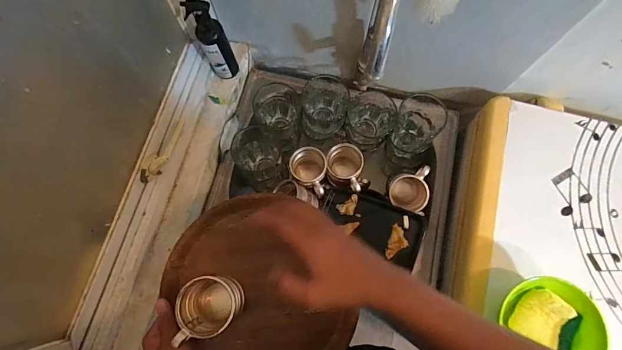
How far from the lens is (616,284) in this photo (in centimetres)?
56.6

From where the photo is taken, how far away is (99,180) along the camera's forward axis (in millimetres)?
529

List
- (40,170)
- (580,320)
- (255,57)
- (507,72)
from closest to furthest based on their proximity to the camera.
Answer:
(40,170) < (580,320) < (507,72) < (255,57)

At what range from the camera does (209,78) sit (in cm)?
71.0

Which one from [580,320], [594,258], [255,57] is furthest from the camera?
[255,57]

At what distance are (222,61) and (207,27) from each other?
0.249 ft

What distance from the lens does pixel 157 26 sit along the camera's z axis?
571 mm

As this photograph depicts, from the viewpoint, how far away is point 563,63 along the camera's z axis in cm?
61.0

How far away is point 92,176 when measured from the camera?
0.516m

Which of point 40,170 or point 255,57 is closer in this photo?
point 40,170

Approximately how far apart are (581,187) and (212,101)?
719mm

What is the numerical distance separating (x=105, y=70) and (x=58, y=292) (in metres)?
0.334

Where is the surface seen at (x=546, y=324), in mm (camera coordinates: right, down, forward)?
(366, 232, 529)

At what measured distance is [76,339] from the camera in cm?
53.2

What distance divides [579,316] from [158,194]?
0.720m

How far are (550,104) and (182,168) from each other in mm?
735

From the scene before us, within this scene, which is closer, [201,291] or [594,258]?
[201,291]

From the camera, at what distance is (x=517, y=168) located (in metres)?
0.637

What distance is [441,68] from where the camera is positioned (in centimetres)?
68.1

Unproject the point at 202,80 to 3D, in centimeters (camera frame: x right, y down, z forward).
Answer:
(-22.2, -19.3, 69.4)

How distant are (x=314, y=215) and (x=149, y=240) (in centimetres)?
39.1

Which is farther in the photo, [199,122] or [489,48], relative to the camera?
[199,122]

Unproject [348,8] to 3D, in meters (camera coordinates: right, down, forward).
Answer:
(0.063, -0.276, 0.565)
